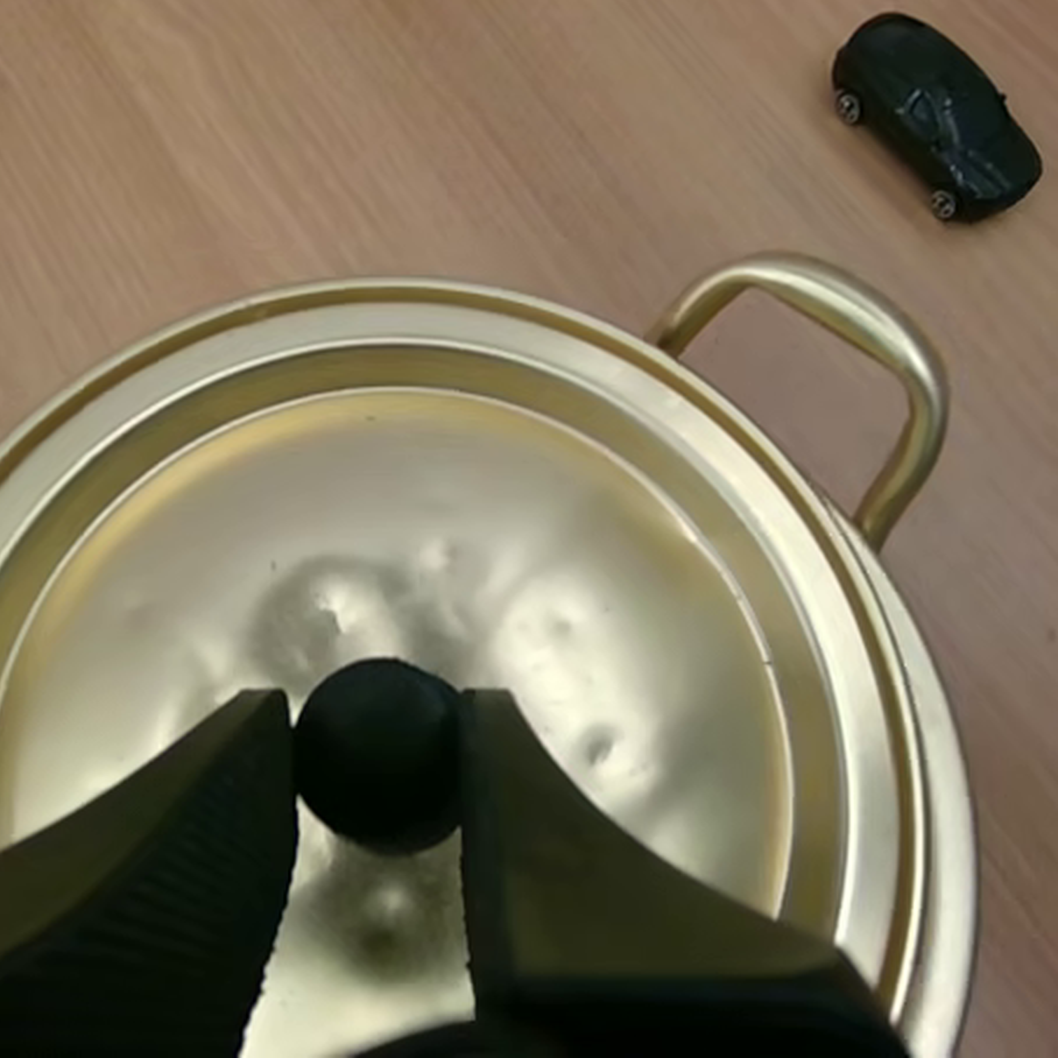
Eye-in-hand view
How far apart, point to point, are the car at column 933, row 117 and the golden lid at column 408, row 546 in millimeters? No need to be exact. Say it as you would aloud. Two hundred three millimetres
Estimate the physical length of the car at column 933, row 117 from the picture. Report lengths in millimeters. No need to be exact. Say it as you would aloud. Sixty-seven millimetres
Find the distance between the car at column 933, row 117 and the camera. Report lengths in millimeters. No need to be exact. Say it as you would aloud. Two hundred forty-nine millimetres
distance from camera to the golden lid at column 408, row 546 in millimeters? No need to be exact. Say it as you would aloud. One hundred fifty-four millimetres
